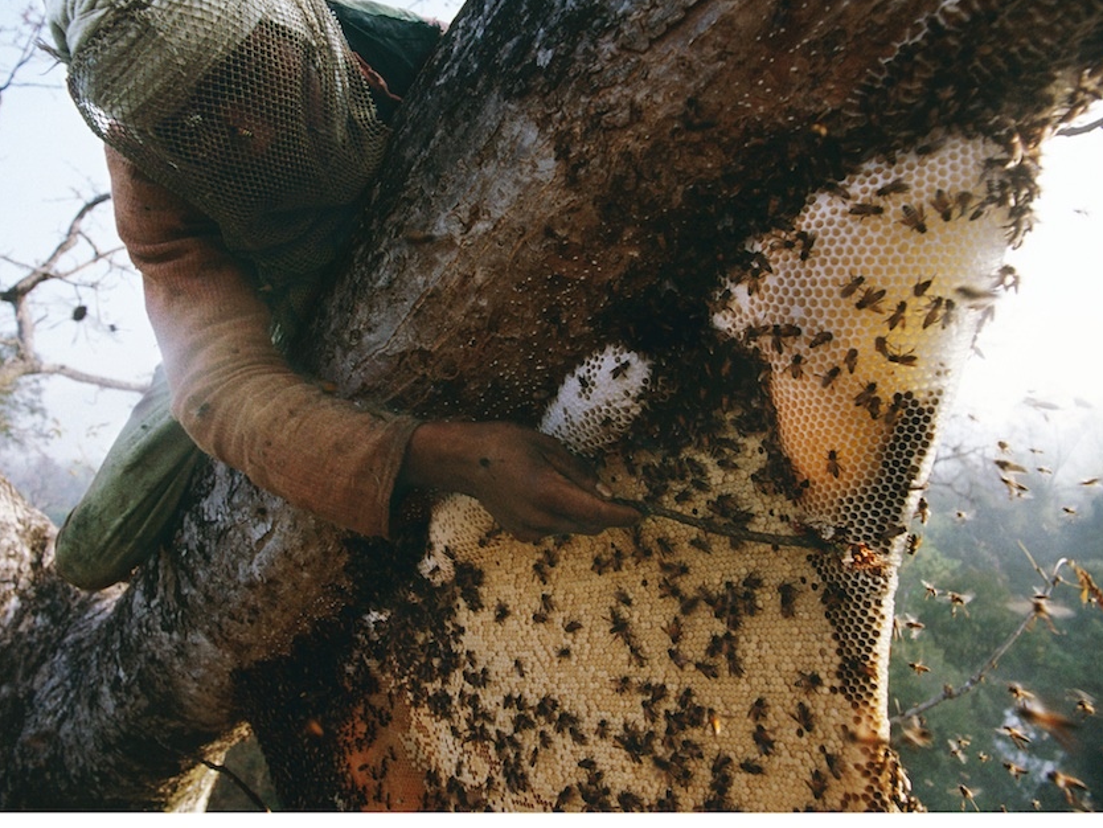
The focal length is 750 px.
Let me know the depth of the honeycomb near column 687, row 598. Approx. 600mm
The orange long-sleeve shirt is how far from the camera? Approx. 665mm
